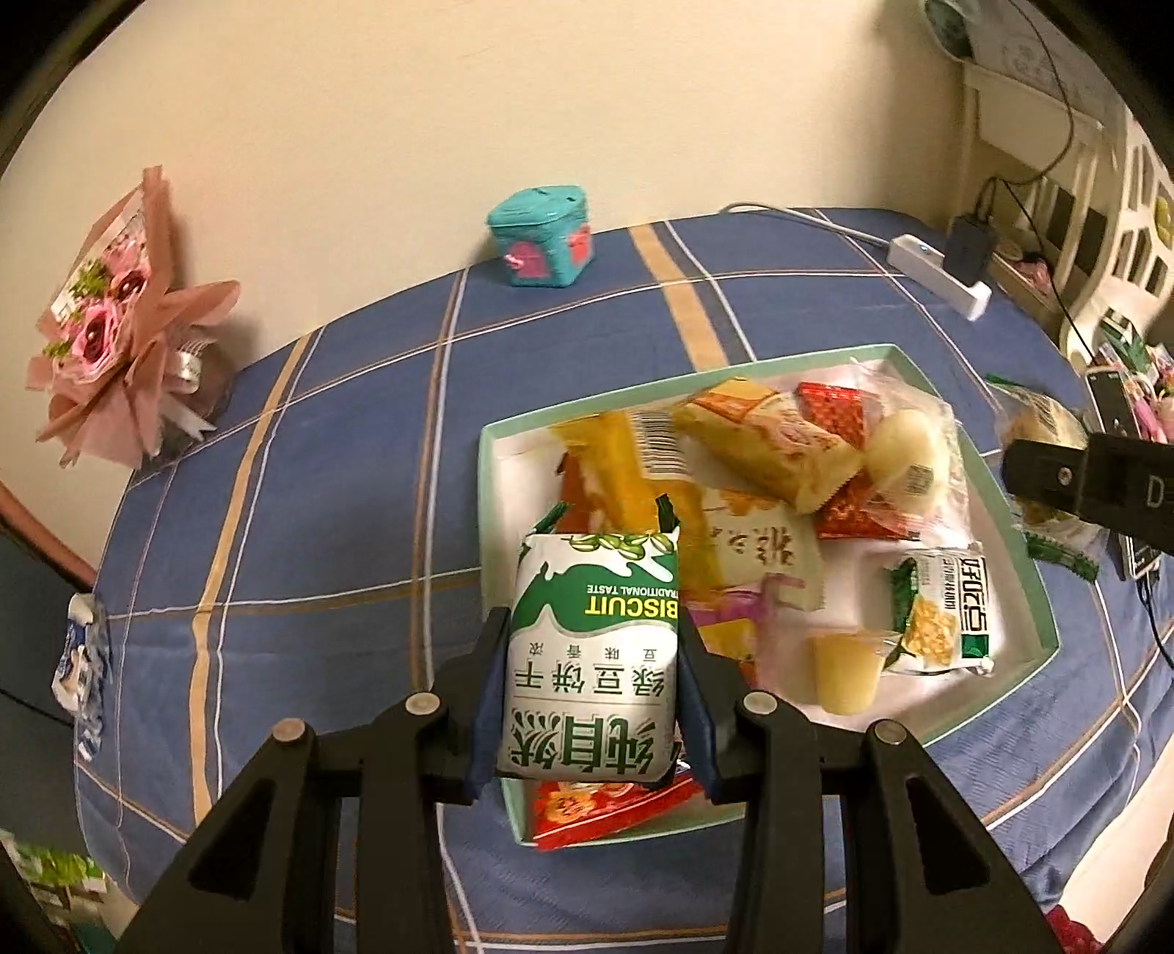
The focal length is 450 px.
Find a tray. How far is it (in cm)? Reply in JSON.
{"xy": [519, 452], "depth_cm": 28.1}
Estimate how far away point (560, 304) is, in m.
0.372
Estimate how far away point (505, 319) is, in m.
0.374
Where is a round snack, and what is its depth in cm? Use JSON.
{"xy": [907, 455], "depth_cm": 17.6}
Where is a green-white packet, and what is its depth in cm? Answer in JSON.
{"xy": [593, 627], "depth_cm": 9.9}
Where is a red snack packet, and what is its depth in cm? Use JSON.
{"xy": [572, 813], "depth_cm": 14.4}
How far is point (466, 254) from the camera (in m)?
0.445
